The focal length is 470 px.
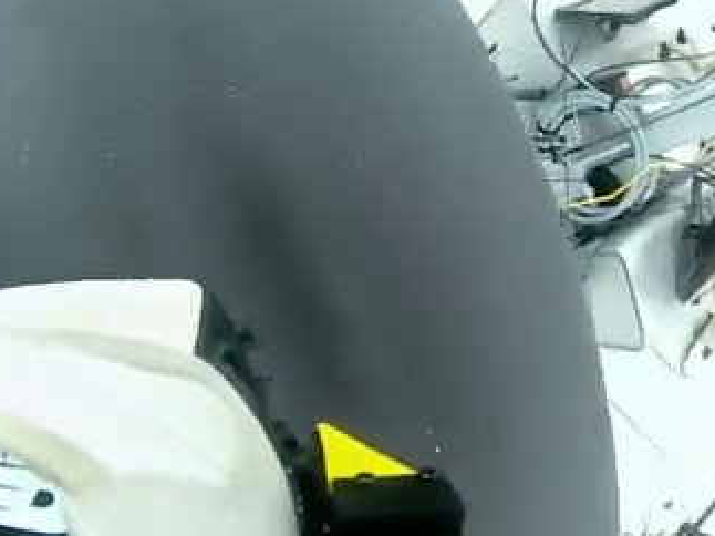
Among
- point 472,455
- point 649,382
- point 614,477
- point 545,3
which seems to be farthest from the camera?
point 649,382

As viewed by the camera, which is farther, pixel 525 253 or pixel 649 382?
pixel 649 382

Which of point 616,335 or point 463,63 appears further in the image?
point 616,335

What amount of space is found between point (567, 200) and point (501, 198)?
82.3cm

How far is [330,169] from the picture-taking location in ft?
0.671

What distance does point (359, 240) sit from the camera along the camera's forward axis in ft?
0.678

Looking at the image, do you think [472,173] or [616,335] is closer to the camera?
[472,173]

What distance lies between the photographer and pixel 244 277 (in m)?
0.192

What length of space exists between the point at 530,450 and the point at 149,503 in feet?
0.716

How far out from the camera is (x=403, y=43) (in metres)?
0.219

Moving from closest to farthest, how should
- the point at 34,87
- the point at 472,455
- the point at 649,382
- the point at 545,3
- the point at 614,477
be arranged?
1. the point at 34,87
2. the point at 472,455
3. the point at 614,477
4. the point at 545,3
5. the point at 649,382

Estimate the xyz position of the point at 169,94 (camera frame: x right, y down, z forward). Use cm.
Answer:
(-8.2, -7.9, 18.7)

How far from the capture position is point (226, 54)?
0.639 ft

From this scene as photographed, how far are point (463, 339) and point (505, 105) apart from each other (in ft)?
0.409

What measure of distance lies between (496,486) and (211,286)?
178 millimetres

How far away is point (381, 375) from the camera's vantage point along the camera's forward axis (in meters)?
0.207

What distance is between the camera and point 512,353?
22.6cm

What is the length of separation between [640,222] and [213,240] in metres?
0.943

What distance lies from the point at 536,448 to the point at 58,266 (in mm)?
255

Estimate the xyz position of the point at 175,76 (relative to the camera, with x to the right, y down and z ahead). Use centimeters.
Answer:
(-8.0, -8.8, 18.8)

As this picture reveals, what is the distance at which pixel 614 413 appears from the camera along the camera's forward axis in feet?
3.909

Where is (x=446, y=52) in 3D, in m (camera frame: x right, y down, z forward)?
(0.051, -0.112, 0.226)

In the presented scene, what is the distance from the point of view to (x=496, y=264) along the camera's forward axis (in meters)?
0.225
